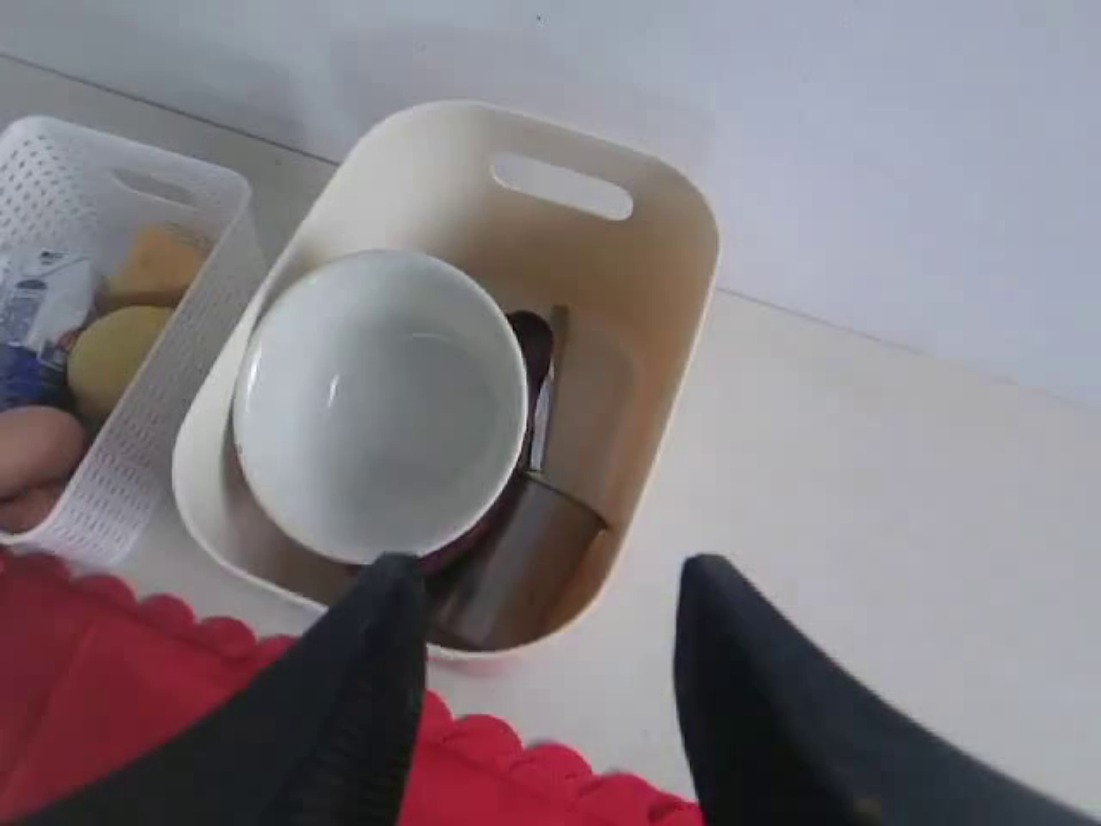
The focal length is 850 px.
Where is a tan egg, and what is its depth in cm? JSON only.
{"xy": [43, 439], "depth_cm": 41.7}
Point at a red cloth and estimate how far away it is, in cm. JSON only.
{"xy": [109, 671], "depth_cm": 42.5}
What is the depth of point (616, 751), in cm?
41.7
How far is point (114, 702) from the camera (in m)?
0.42
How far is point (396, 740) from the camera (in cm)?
10.0
